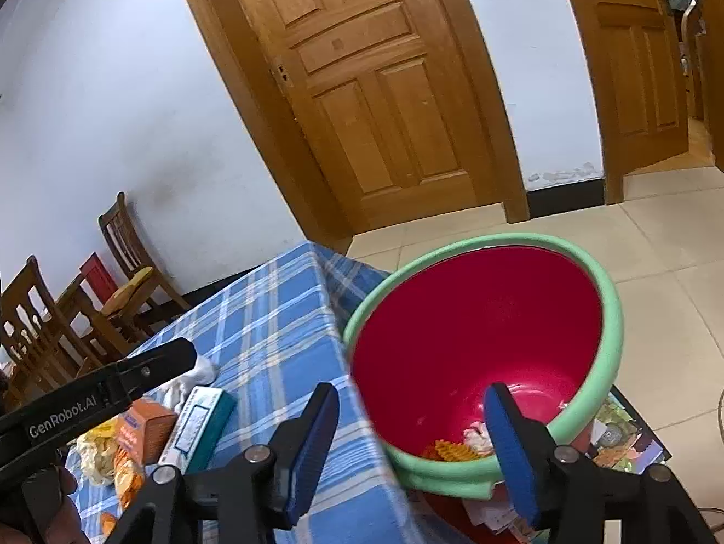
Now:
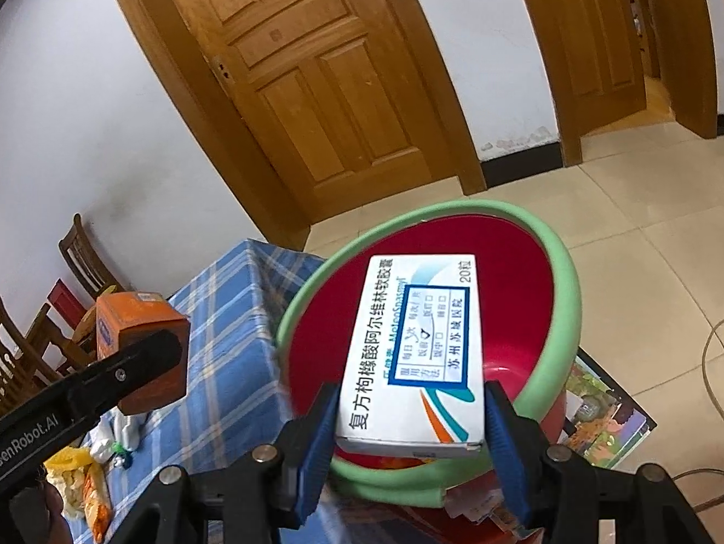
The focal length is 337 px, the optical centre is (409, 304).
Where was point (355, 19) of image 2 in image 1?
[416, 38]
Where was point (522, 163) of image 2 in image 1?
[566, 197]
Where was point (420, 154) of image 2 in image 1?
[468, 178]
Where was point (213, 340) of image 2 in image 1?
[277, 332]
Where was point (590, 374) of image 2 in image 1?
[615, 404]
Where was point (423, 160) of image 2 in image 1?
[470, 184]
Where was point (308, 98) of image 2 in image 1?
[364, 110]
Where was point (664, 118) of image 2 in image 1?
[704, 162]
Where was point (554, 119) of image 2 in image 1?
[600, 156]
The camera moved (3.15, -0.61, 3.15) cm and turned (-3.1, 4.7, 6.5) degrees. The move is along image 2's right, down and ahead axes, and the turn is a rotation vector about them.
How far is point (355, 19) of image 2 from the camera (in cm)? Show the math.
In image 1: (416, 38)
Lens distortion: too large to triangulate
Depth ≈ 94.9 cm
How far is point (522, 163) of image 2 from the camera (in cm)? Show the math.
In image 1: (566, 197)
Lens distortion: too large to triangulate
Depth ≈ 121.7 cm
